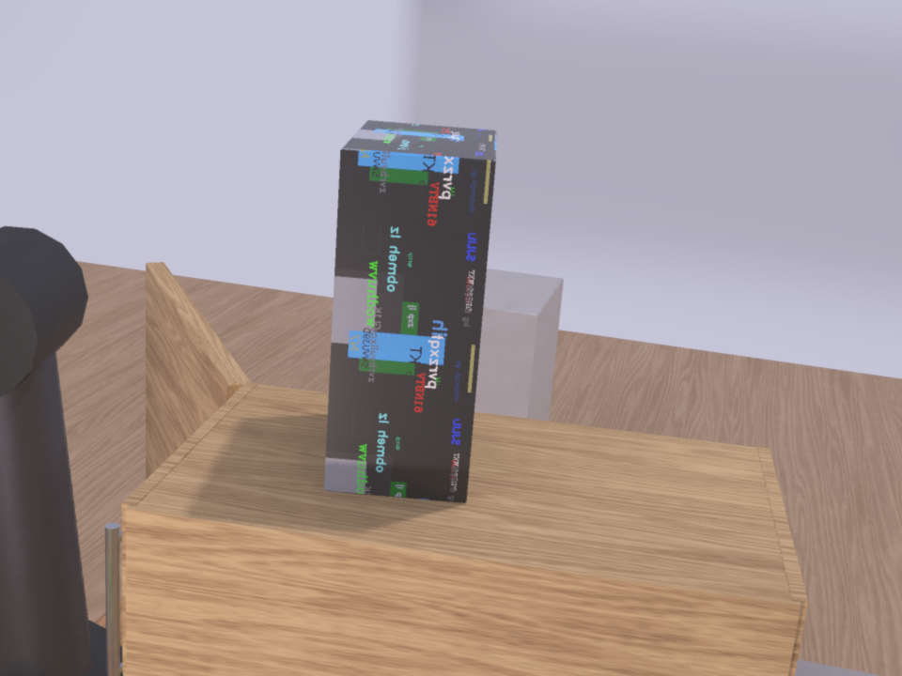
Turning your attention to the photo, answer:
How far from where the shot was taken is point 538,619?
1.604 feet

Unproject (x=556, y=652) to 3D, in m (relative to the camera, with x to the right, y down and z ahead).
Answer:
(0.043, 0.129, 0.492)

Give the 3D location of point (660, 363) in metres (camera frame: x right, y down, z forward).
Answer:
(0.810, 0.100, 4.633)

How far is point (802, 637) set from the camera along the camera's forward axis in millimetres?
2727

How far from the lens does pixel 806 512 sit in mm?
3397

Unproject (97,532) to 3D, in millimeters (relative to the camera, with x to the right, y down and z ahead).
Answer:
(-874, 482, 2956)

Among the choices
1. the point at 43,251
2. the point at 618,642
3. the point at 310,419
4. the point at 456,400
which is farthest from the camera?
the point at 43,251

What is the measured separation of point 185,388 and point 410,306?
0.313m

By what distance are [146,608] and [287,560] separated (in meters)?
0.071

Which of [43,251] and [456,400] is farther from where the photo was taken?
[43,251]

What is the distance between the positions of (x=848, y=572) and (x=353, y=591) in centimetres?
281.3

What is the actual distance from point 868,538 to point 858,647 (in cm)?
61.6

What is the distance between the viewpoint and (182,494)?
0.523 metres

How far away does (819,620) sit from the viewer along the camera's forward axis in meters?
2.811

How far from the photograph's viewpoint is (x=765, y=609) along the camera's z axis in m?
0.472

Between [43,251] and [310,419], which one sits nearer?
[310,419]

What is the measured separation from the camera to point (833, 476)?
12.032 ft

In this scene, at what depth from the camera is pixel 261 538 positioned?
0.499 metres

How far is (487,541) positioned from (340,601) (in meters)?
0.066

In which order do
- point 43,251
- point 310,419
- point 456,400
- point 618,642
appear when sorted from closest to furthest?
point 618,642 → point 456,400 → point 310,419 → point 43,251

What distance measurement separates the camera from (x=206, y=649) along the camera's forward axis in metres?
0.519

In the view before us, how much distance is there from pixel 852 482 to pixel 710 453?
3.231 meters
